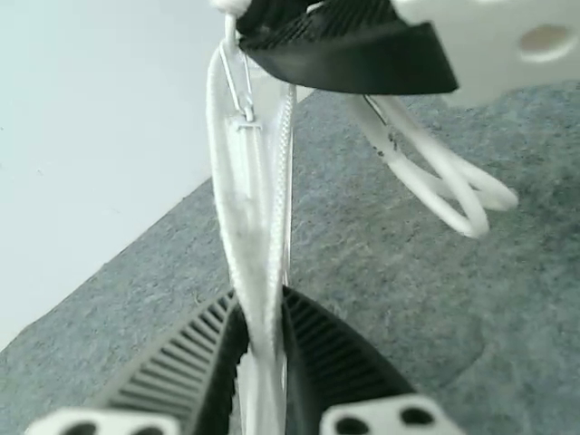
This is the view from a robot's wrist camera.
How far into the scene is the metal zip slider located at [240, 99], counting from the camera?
5.5 inches

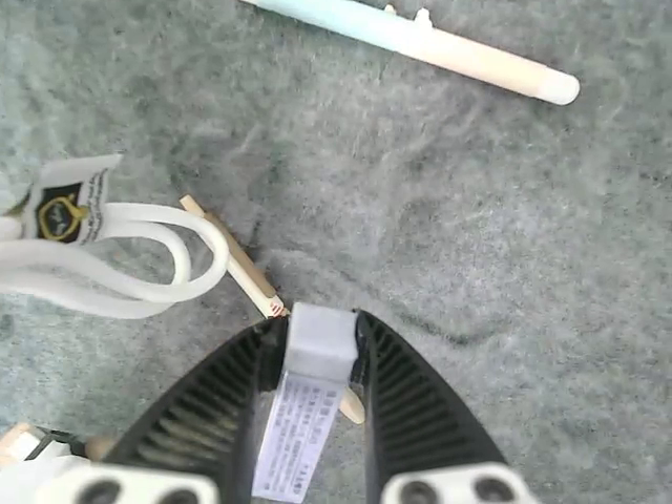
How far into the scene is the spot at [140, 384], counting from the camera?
9.9 inches

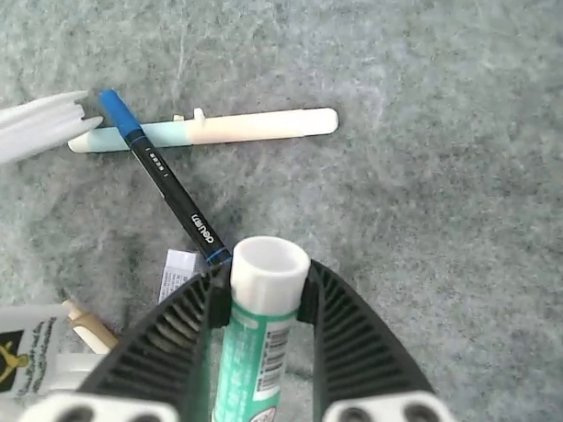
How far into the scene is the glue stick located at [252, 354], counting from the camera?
4.8 inches

